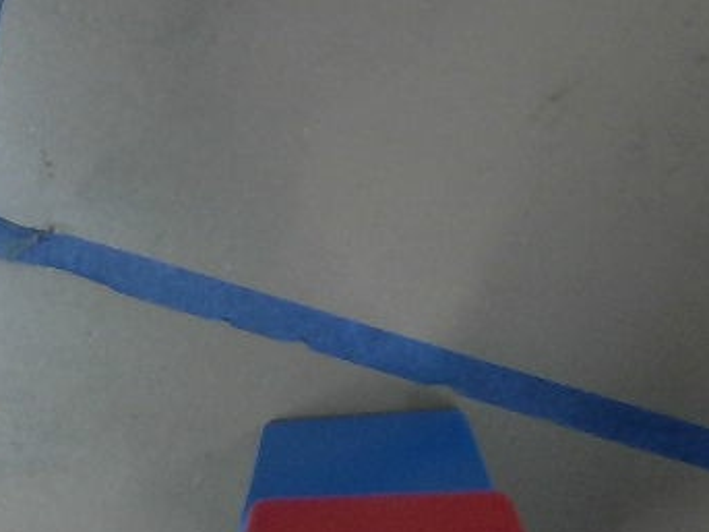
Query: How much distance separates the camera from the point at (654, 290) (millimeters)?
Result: 221 mm from the camera.
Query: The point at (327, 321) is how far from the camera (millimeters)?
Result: Roughly 222 mm.
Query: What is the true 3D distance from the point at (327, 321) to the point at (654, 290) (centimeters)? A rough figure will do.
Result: That's roughly 7 cm.
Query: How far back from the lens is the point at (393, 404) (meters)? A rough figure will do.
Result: 0.23 m or so.
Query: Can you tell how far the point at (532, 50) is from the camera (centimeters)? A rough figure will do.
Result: 21 cm or so.
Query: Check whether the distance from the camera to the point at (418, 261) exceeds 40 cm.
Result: no
